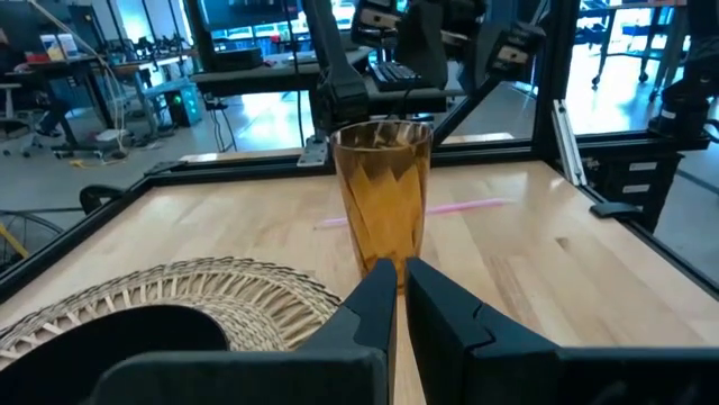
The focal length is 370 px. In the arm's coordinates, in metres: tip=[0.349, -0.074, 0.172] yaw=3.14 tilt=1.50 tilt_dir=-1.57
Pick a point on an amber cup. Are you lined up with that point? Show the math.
Amber cup: pixel (380, 174)
Spot straight below the gripper: below the picture
Error right in the picture ~ 0.003 m
Error up in the picture ~ 0.192 m
Picture right, in the arm's axes = (cos(yaw), sin(yaw)) = (cos(3.14), sin(3.14)) = (-1.000, 0.002)
Picture up, in the arm's axes = (-sin(yaw), cos(yaw)) = (-0.002, -1.000)
Move = error right * picture right + error up * picture up = 0.003 * (-1.000, 0.002) + 0.192 * (-0.002, -1.000) = (-0.003, -0.192) m
Goal = tip + move = (0.349, -0.074) + (-0.003, -0.192) = (0.346, -0.266) m
Length of the move = sqrt((-0.003)**2 + (-0.192)**2) = 0.192 m
Lined up (within 0.02 m)? 0.192 >= 0.02, so no
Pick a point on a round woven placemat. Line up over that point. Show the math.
Round woven placemat: pixel (263, 299)
Spot straight below the gripper: below the picture
Error right in the picture ~ -0.118 m
Error up in the picture ~ 0.205 m
Picture right, in the arm's axes = (cos(yaw), sin(yaw)) = (cos(3.14), sin(3.14)) = (-1.000, 0.002)
Picture up, in the arm's axes = (-sin(yaw), cos(yaw)) = (-0.002, -1.000)
Move = error right * picture right + error up * picture up = -0.118 * (-1.000, 0.002) + 0.205 * (-0.002, -1.000) = (0.118, -0.205) m
Goal = tip + move = (0.349, -0.074) + (0.118, -0.205) = (0.467, -0.279) m
Length of the move = sqrt(0.118**2 + (-0.205)**2) = 0.237 m
Lined up already (within 0.02 m)? 0.237 >= 0.02, so no
